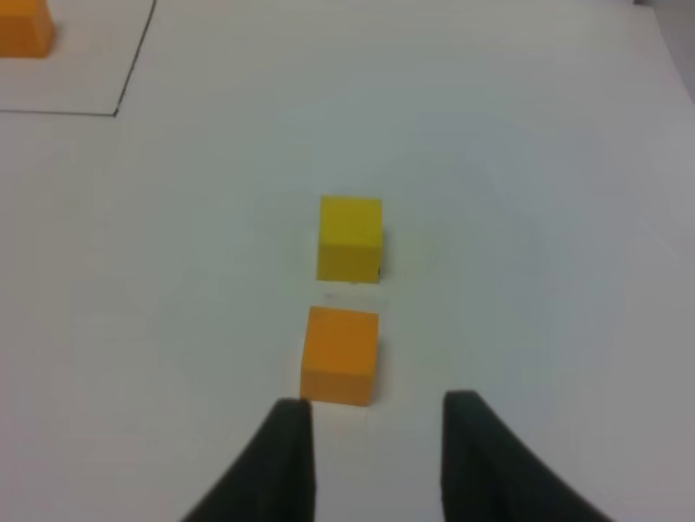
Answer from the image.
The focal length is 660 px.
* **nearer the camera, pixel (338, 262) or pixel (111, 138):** Pixel (338, 262).
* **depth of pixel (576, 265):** 18.3 inches.
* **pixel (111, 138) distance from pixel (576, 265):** 14.1 inches.
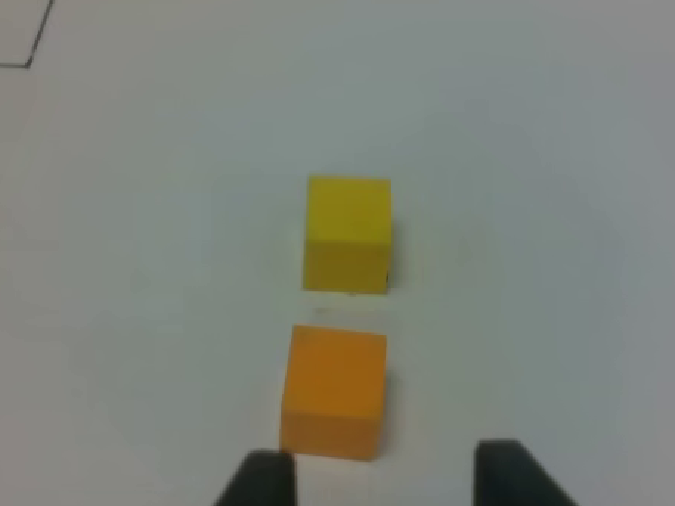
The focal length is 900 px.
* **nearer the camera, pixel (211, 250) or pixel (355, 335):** Pixel (355, 335).
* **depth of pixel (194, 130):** 20.0 inches.
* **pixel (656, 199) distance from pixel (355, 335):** 8.4 inches.
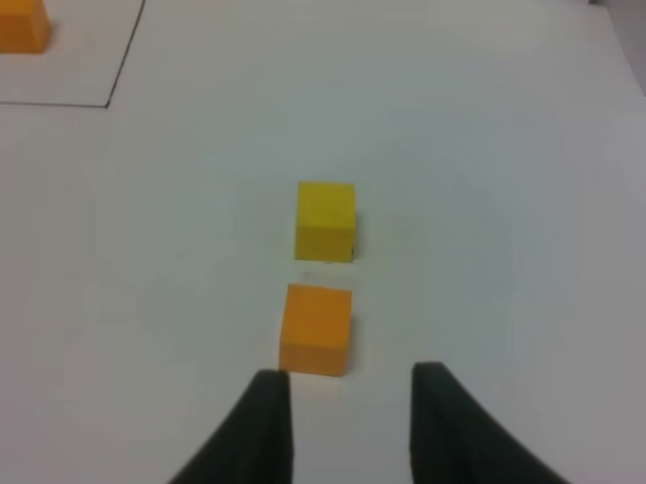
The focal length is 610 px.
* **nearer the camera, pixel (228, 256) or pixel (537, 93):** Pixel (228, 256).
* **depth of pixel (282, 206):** 18.7 inches.
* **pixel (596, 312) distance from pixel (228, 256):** 10.3 inches.
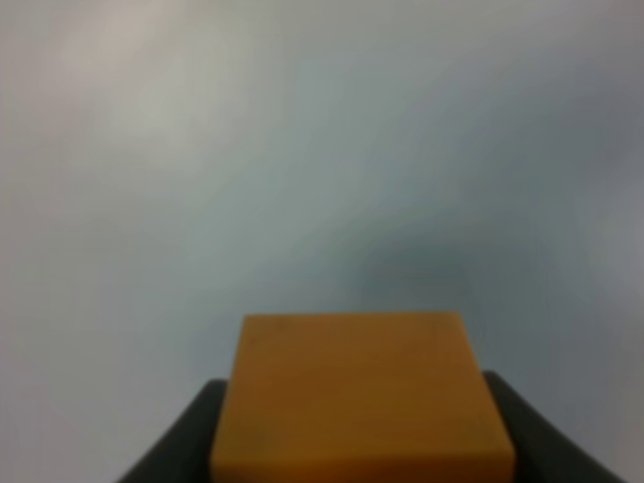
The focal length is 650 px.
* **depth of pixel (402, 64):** 8.3 inches.
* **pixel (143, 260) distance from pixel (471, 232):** 4.4 inches.
